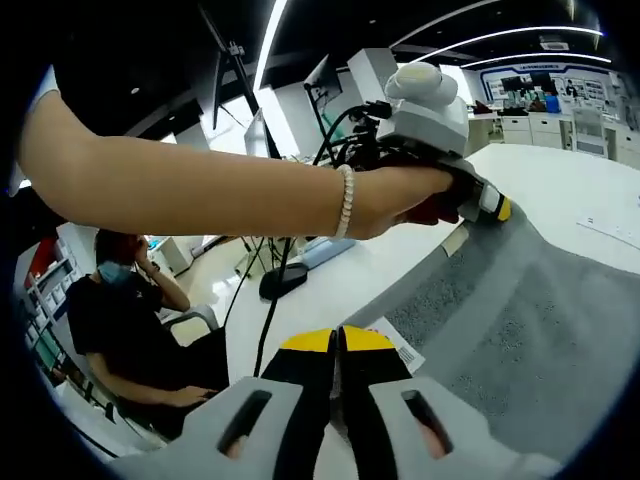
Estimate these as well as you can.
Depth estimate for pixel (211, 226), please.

0.120 m.

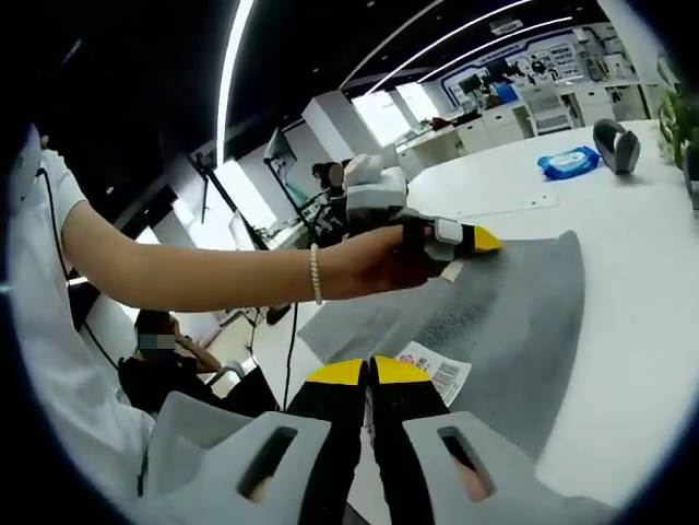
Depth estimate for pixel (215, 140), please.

3.058 m.

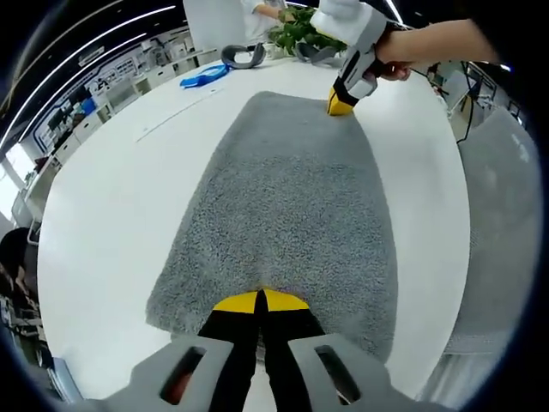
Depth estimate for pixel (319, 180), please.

0.164 m.

